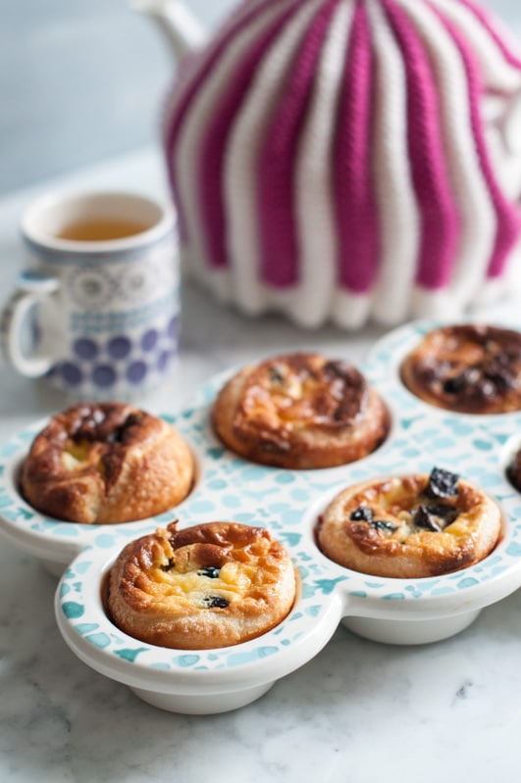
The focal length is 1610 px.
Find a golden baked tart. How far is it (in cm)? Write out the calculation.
Location: (201, 585)
Endpoints: (109, 595), (293, 577)
Size in the image = √((293 − 109)² + (595 − 577)²) = 185 px
Real size ≈ 7.4 cm
Distance = focal length × real size ÷ size in the image = 1610 × 7.4 ÷ 185 = 64.4 cm
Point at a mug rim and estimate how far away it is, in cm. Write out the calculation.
Location: (104, 244)
Endpoints: (20, 226), (175, 220)
Size in the image = √((175 − 20)² + (226 − 220)²) = 155 px
Real size ≈ 7.8 cm
Distance = focal length × real size ÷ size in the image = 1610 × 7.8 ÷ 155 = 81.0 cm
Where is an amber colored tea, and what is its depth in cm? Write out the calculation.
Location: (100, 229)
Endpoints: (56, 234), (149, 226)
Size in the image = √((149 − 56)² + (234 − 226)²) = 93 px
Real size ≈ 4.9 cm
Distance = focal length × real size ÷ size in the image = 1610 × 4.9 ÷ 93 = 84.8 cm
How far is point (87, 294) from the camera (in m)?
0.794
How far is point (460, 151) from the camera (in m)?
0.815
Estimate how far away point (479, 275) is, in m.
0.857
